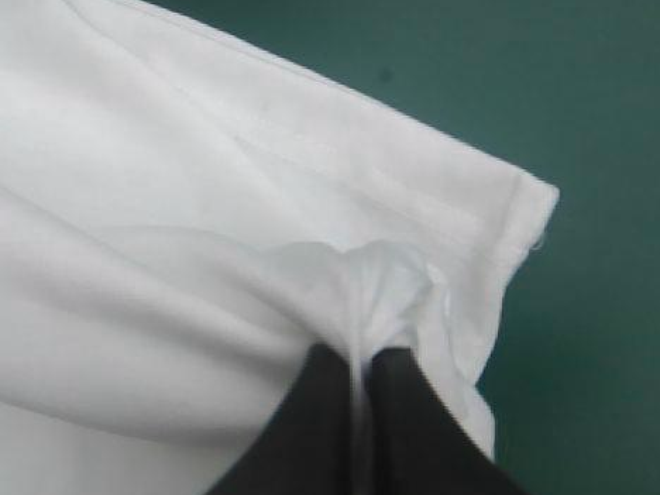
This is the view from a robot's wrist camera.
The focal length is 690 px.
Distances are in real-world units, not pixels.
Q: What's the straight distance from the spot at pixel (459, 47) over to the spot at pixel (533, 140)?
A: about 3.2 centimeters
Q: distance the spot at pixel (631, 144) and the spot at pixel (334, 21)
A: about 8.5 centimeters
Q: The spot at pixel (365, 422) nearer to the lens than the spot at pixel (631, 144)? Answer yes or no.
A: yes
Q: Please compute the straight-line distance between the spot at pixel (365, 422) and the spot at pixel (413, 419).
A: about 2.0 centimeters
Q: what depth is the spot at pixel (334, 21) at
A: about 18.9 centimeters
